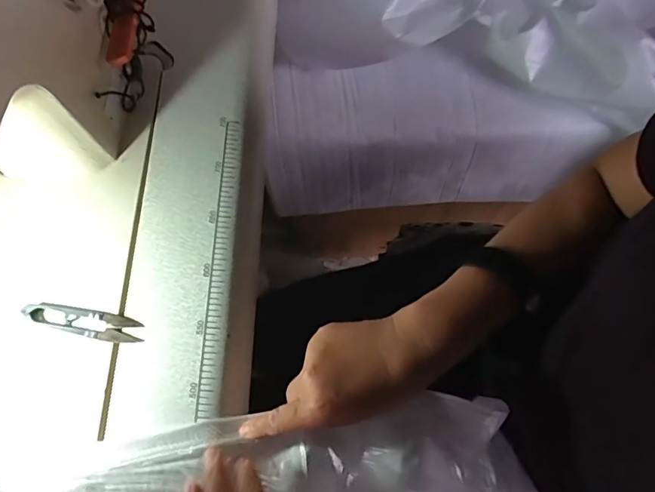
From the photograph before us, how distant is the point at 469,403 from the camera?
1.324 feet

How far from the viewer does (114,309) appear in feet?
1.348

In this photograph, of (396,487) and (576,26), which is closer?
(396,487)

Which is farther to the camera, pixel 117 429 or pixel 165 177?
pixel 165 177

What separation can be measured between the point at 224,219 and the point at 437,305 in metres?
0.206

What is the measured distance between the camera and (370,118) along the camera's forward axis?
0.690m

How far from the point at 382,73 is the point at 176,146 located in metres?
0.330

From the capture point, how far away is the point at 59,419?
15.10 inches

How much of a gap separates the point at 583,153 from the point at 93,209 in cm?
72.2

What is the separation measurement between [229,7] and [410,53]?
0.833ft

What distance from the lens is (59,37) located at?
375 mm

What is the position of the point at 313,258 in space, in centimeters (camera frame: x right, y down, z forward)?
(-3.5, 3.1, 121.1)

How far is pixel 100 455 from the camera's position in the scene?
369 mm

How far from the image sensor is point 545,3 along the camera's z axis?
2.271 ft

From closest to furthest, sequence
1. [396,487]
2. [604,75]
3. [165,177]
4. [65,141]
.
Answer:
[396,487]
[65,141]
[165,177]
[604,75]

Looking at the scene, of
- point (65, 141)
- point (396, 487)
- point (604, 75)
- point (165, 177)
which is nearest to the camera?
point (396, 487)

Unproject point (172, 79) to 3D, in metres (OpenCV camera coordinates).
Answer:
(-0.160, -0.172, 0.493)

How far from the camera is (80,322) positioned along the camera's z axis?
405 millimetres

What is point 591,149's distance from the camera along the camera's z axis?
2.540 feet

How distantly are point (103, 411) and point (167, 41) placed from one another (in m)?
0.367

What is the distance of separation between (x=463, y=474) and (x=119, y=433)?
26.8 centimetres

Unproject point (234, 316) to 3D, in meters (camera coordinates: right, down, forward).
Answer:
(-0.089, 0.067, 0.457)

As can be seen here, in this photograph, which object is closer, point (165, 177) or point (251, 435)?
point (251, 435)
